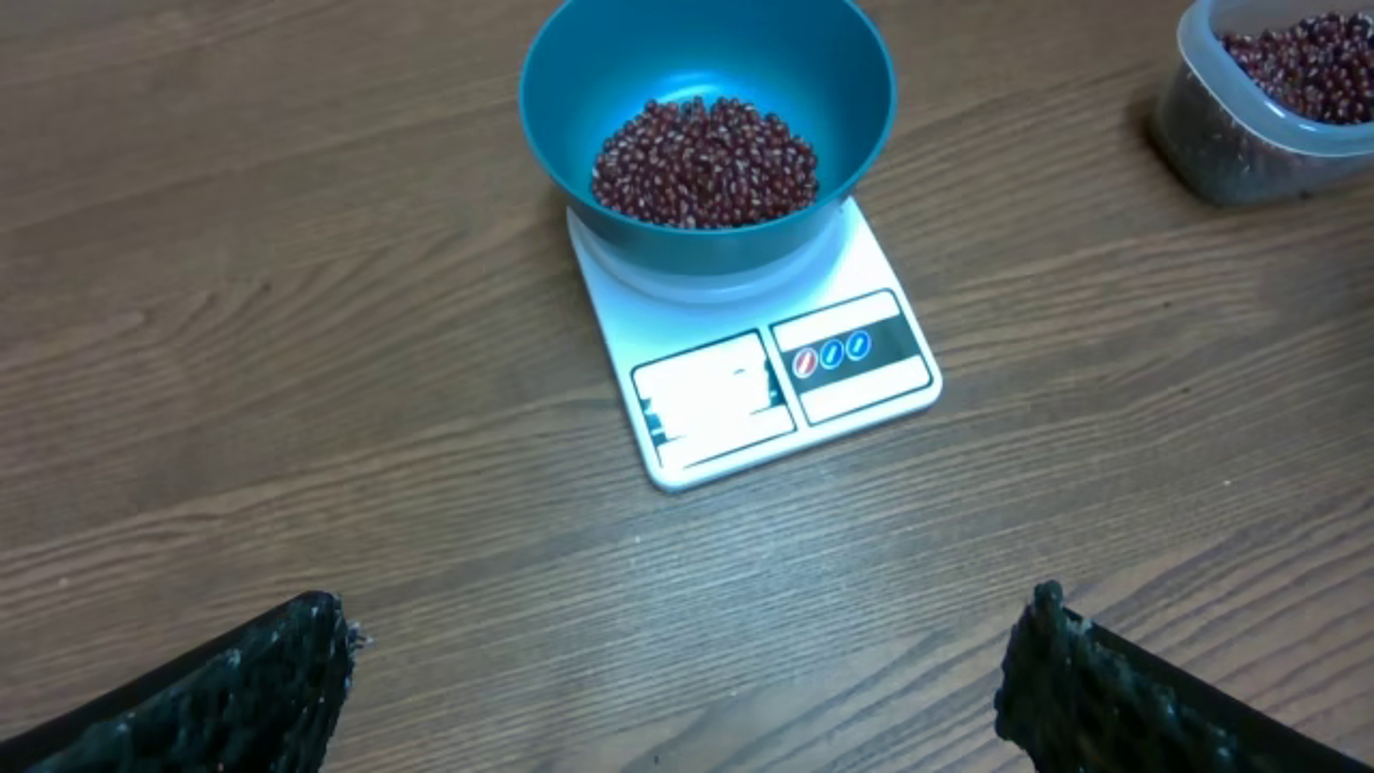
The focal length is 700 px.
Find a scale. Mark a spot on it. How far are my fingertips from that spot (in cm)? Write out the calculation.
Where the fingertips would meet: pixel (682, 634), depth ~ 9.5 cm
Scale: pixel (769, 357), depth ~ 34.5 cm
Forward = object depth - fingertip depth = 34.5 - 9.5 = 25.0 cm
Right of the fingertips ~ 4.0 cm
Down from the fingertips ~ -4.9 cm
Distance = sqrt(forward**2 + right**2 + down**2) = sqrt(25.0**2 + 4.0**2 + (-4.9)**2) = 25.8 cm
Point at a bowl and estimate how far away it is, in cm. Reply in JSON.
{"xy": [788, 54], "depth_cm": 36.3}
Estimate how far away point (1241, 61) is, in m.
0.390
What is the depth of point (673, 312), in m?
0.352
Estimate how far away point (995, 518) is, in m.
0.332
